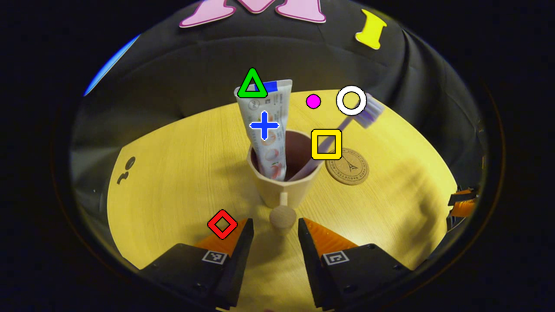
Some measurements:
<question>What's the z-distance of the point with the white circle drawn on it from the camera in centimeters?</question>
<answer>That's 41.5 cm.</answer>
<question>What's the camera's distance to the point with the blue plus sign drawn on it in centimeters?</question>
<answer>Its depth is about 11.7 cm.</answer>
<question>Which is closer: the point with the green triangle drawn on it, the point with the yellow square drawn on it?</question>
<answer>The nearer one is the point with the yellow square drawn on it.</answer>
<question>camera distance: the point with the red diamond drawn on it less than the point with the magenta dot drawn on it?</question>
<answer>Yes</answer>
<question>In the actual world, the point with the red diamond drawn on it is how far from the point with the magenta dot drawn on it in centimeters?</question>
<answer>Around 42.6 cm, point to point.</answer>
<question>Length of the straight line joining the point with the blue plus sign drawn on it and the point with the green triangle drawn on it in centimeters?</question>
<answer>Just about 30.8 cm.</answer>
